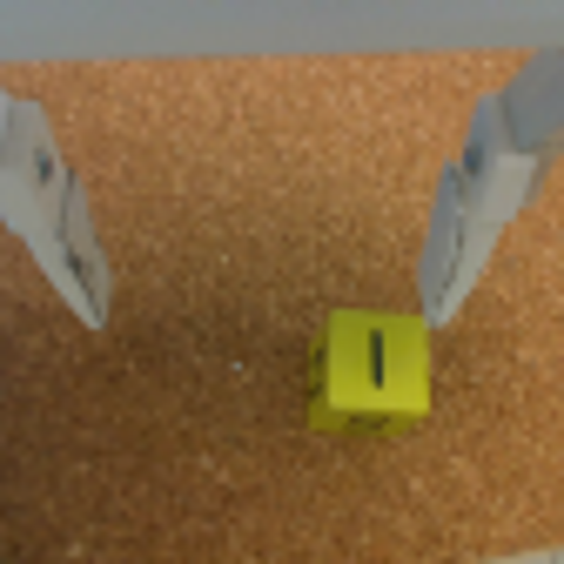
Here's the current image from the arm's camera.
**Is the small yellow block at (372, 365) located more distant from the camera compared to point (124, 137)?
[1] Yes
[2] No**
2

**Point (77, 151) is how far from the camera?
[1] 0.288 m
[2] 0.141 m**
1

**What's the camera depth reading for point (365, 211)?
[1] 0.149 m
[2] 0.212 m
[3] 0.105 m
[4] 0.301 m**
4

**How far away does point (386, 399) sit from the point where this was shot?
[1] 0.453 m
[2] 0.635 m
[3] 0.231 m
[4] 0.323 m**
3

**how far between the small yellow block at (372, 365) and point (77, 151)
[1] 0.614 m
[2] 0.149 m
[3] 0.303 m
[4] 0.074 m**
2

**How much distance separates the camera from point (332, 486)?
[1] 1.475 m
[2] 0.252 m
[3] 0.454 m
[4] 0.818 m**
2

**What is the true 3D distance from point (332, 486) to point (386, 399)?
[1] 0.187 m
[2] 0.090 m
[3] 0.044 m**
3

**Can you tell if point (23, 412) is more than 0.1 m away from the camera?
[1] Yes
[2] No**
1

